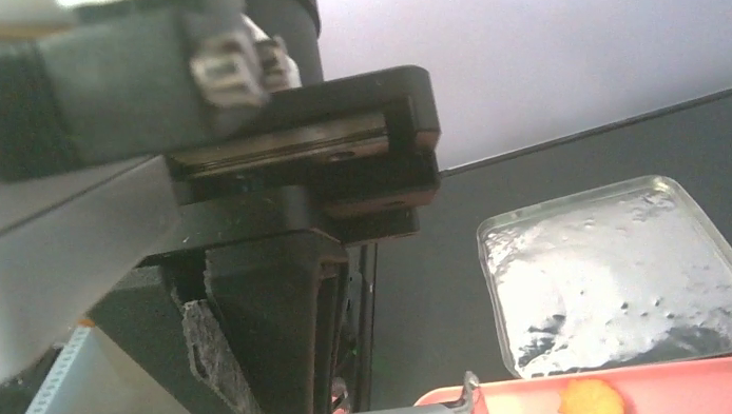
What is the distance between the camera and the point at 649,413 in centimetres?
31.9

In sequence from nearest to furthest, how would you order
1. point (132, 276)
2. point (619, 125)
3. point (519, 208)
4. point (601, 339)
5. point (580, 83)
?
point (132, 276) < point (601, 339) < point (519, 208) < point (619, 125) < point (580, 83)

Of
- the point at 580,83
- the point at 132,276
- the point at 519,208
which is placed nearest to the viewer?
the point at 132,276

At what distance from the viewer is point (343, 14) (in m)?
0.534

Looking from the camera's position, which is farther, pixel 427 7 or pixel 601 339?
pixel 427 7

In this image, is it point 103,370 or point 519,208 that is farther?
point 103,370

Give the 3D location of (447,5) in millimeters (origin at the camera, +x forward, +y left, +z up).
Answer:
(524, -91, 226)

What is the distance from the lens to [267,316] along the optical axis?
0.277 feet

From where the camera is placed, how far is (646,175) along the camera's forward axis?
0.471 metres

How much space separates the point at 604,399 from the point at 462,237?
21.7 centimetres

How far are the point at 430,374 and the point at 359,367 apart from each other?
0.232 feet

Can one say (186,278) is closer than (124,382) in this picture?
Yes

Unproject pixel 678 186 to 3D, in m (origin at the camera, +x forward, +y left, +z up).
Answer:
(0.435, -0.285, 0.018)

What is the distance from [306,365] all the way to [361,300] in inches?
16.08

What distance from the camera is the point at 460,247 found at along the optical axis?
49.8cm

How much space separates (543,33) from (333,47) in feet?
0.796

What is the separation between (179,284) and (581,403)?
0.332m

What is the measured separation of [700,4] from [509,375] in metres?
0.446

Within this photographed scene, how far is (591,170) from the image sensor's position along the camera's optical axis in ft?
1.654

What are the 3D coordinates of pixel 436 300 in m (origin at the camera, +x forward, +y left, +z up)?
(0.460, -0.069, -0.094)

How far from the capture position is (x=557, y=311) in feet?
1.312

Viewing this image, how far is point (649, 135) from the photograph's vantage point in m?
0.508

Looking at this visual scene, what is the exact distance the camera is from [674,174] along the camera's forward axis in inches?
18.01
